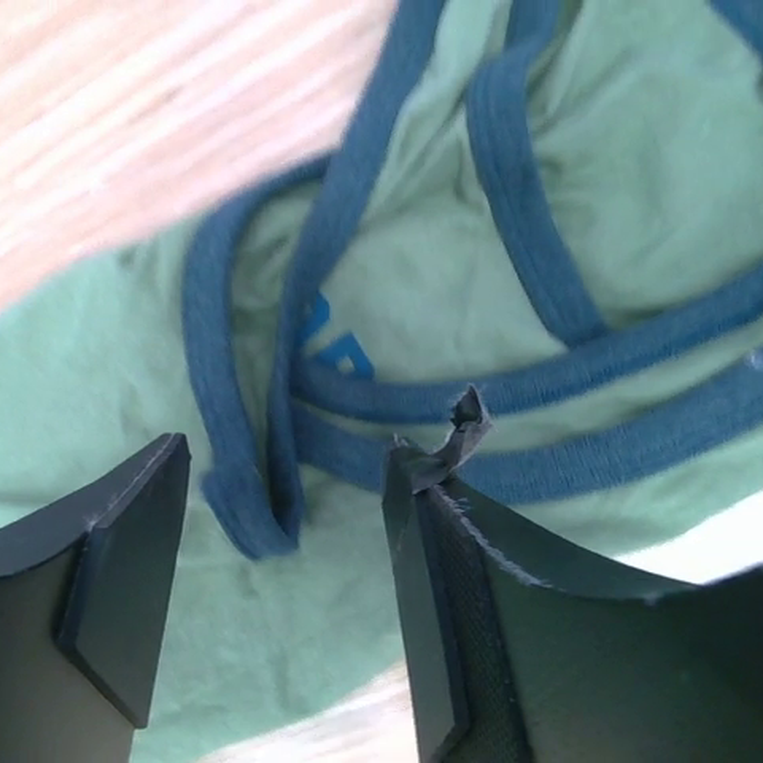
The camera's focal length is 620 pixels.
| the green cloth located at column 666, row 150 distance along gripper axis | 0.102 meters |
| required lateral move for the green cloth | Right |
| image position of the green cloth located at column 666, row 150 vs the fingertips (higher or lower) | Higher |
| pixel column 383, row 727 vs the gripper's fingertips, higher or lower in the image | Lower |
